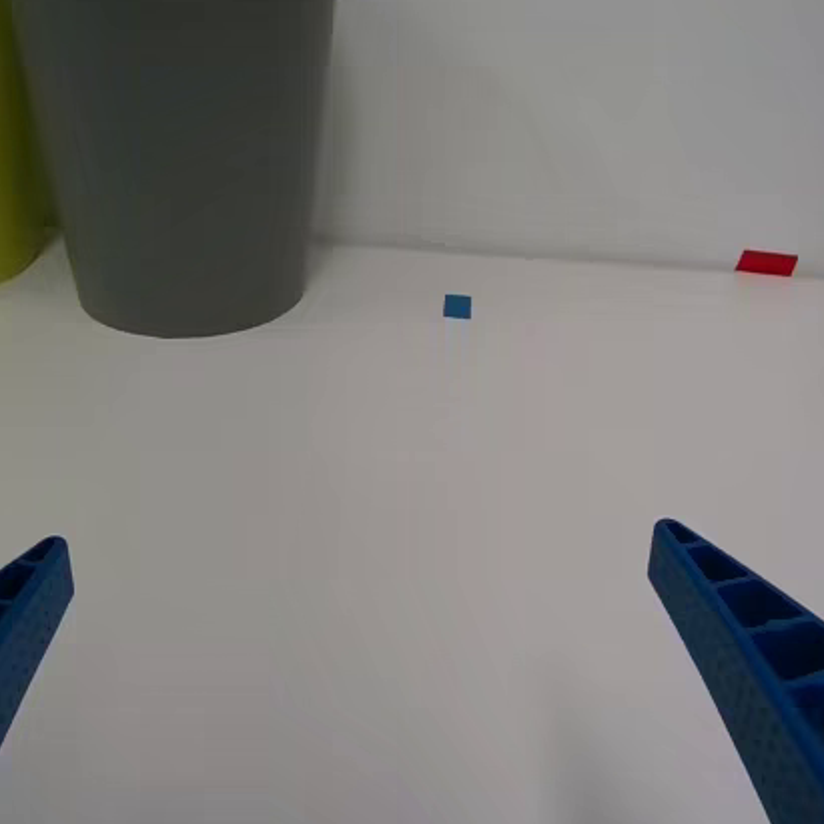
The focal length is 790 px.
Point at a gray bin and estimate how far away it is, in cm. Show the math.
Position in the image: (179, 125)
Endpoints: (40, 133), (314, 142)
Span in pixels = √((314 - 40)² + (142 - 133)²) = 274 px
Actual span ≈ 16.0 cm
Depth = focal length · actual span / span in pixels = 790 · 16.0 / 274 = 46.1 cm
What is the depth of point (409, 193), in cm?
63.0
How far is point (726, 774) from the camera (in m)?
0.24
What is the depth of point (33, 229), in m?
0.59
